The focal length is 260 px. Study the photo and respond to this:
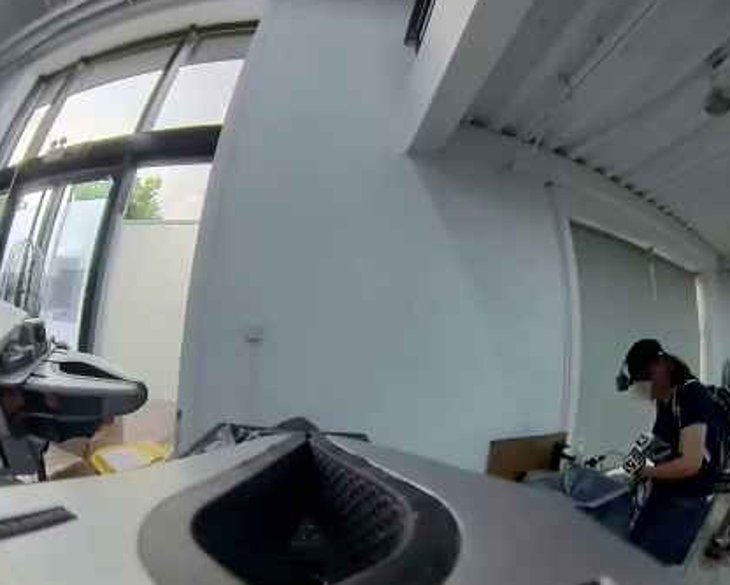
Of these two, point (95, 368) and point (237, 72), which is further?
point (237, 72)

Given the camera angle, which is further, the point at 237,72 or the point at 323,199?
the point at 237,72

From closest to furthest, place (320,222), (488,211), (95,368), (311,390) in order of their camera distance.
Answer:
(95,368)
(311,390)
(320,222)
(488,211)

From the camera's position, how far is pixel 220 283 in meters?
1.211

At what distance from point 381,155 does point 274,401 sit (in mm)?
1483

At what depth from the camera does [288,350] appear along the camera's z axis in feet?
4.009

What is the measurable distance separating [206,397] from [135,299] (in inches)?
36.49

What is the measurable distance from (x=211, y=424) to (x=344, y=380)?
712 millimetres

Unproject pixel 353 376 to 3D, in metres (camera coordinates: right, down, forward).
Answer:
(-0.049, 0.411, 1.258)

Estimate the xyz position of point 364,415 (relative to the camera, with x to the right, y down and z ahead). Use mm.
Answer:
(8, 603, 1236)

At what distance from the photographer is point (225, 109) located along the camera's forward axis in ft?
5.446

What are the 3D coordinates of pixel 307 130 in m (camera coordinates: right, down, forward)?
(-0.316, -0.985, 1.445)

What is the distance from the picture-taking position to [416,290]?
139.0 cm

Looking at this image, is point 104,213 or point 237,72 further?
point 237,72

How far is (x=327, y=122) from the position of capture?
1.478 metres

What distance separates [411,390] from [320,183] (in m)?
1.200

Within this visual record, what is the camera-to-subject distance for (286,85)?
4.882 ft

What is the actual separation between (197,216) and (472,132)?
1888 millimetres

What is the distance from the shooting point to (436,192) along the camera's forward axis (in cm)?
151.7

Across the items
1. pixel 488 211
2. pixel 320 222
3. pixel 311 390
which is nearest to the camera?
pixel 311 390

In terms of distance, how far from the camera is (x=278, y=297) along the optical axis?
1.254 meters

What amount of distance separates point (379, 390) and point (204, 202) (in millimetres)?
1373

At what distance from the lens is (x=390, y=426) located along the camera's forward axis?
4.105 feet
